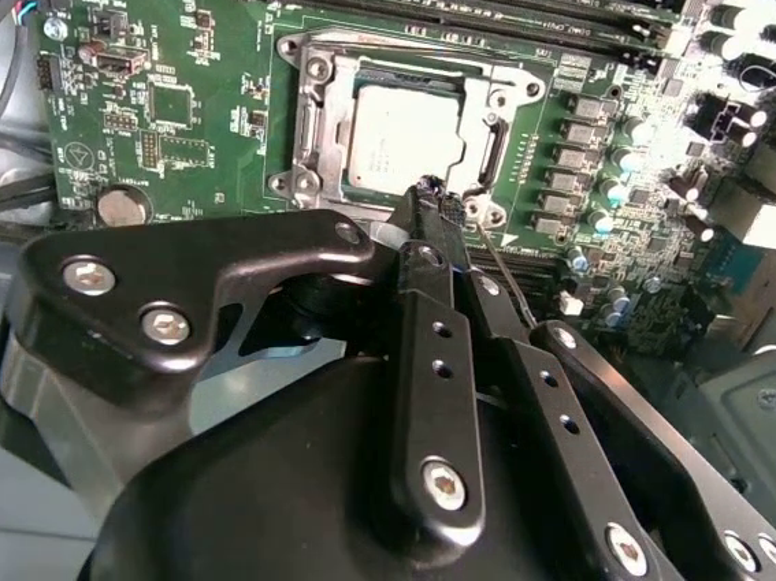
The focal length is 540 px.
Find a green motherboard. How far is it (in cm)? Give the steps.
Location: (234, 69)
Endpoints: (52, 138), (765, 138)
Span in pixels = 765 − 52 = 713 px
Actual span ≈ 29.1 cm
Distance from the camera = focal length × actual span / span in pixels = 540 × 29.1 / 713 = 22.0 cm
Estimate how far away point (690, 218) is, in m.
0.234
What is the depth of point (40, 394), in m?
0.072
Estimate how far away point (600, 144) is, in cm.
21.9
